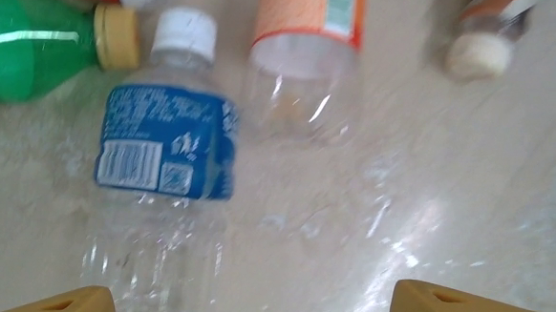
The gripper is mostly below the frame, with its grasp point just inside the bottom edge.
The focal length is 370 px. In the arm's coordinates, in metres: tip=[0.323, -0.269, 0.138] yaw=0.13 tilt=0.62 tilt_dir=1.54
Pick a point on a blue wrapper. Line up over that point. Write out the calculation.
Blue wrapper: at (166, 140)
Spot straight below the gripper: (223, 255)
Offset right in the picture ~ -0.028 m
Offset up in the picture ~ 0.051 m
Picture right, in the arm's axes = (cos(yaw), sin(yaw)) = (cos(0.13), sin(0.13)) = (0.992, 0.130)
Picture up, in the arm's axes = (-sin(yaw), cos(yaw)) = (-0.130, 0.992)
Move = offset right * picture right + offset up * picture up = -0.028 * (0.992, 0.130) + 0.051 * (-0.130, 0.992) = (-0.034, 0.047) m
New position = tip + move = (0.323, -0.269) + (-0.034, 0.047) = (0.289, -0.222) m
Length of the move = sqrt((-0.034)**2 + 0.047**2) = 0.058 m
Lined up to begin with (within 0.02 m)? 0.058 >= 0.02, so no
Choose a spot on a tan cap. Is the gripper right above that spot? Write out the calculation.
Tan cap: at (117, 37)
Spot straight below the gripper: (223, 255)
Offset right in the picture ~ -0.054 m
Offset up in the picture ~ 0.104 m
Picture right, in the arm's axes = (cos(yaw), sin(yaw)) = (cos(0.13), sin(0.13)) = (0.992, 0.130)
Picture up, in the arm's axes = (-sin(yaw), cos(yaw)) = (-0.130, 0.992)
Move = offset right * picture right + offset up * picture up = -0.054 * (0.992, 0.130) + 0.104 * (-0.130, 0.992) = (-0.067, 0.096) m
New position = tip + move = (0.323, -0.269) + (-0.067, 0.096) = (0.256, -0.173) m
Length of the move = sqrt((-0.067)**2 + 0.096**2) = 0.117 m
Lined up (within 0.02 m)? 0.117 >= 0.02, so no
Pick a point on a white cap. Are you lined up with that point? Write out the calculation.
White cap: at (480, 55)
Spot straight below the gripper: (223, 255)
Offset right in the picture ~ 0.145 m
Offset up in the picture ~ 0.116 m
Picture right, in the arm's axes = (cos(yaw), sin(yaw)) = (cos(0.13), sin(0.13)) = (0.992, 0.130)
Picture up, in the arm's axes = (-sin(yaw), cos(yaw)) = (-0.130, 0.992)
Move = offset right * picture right + offset up * picture up = 0.145 * (0.992, 0.130) + 0.116 * (-0.130, 0.992) = (0.129, 0.134) m
New position = tip + move = (0.323, -0.269) + (0.129, 0.134) = (0.452, -0.135) m
Length of the move = sqrt(0.129**2 + 0.134**2) = 0.186 m
Lined up (within 0.02 m)? 0.186 >= 0.02, so no
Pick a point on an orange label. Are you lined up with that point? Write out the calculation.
Orange label: at (308, 41)
Spot straight below the gripper: (223, 255)
Offset right in the picture ~ 0.036 m
Offset up in the picture ~ 0.104 m
Picture right, in the arm's axes = (cos(yaw), sin(yaw)) = (cos(0.13), sin(0.13)) = (0.992, 0.130)
Picture up, in the arm's axes = (-sin(yaw), cos(yaw)) = (-0.130, 0.992)
Move = offset right * picture right + offset up * picture up = 0.036 * (0.992, 0.130) + 0.104 * (-0.130, 0.992) = (0.022, 0.108) m
New position = tip + move = (0.323, -0.269) + (0.022, 0.108) = (0.345, -0.161) m
Length of the move = sqrt(0.022**2 + 0.108**2) = 0.110 m
Lined up (within 0.02 m)? 0.110 >= 0.02, so no
